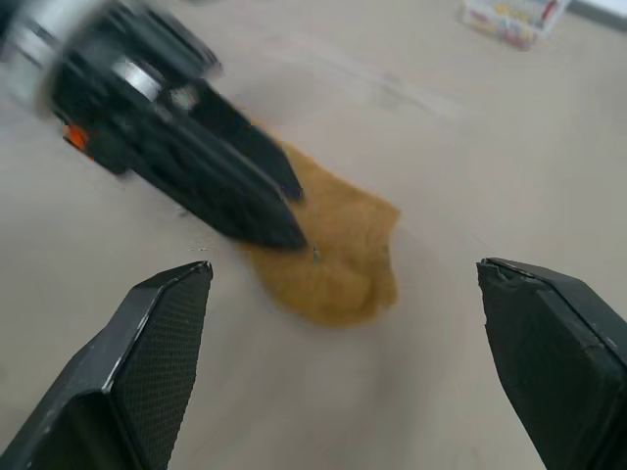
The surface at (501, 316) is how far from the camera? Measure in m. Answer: About 0.086m.
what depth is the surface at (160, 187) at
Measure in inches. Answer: The camera is 5.7in from the surface at (160, 187).
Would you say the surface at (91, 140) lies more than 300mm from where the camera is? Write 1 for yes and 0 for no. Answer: 0
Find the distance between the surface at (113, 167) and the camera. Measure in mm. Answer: Roughly 142mm.
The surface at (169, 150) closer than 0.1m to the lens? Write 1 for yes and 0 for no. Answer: 0
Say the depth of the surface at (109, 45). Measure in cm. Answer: 12.7cm.
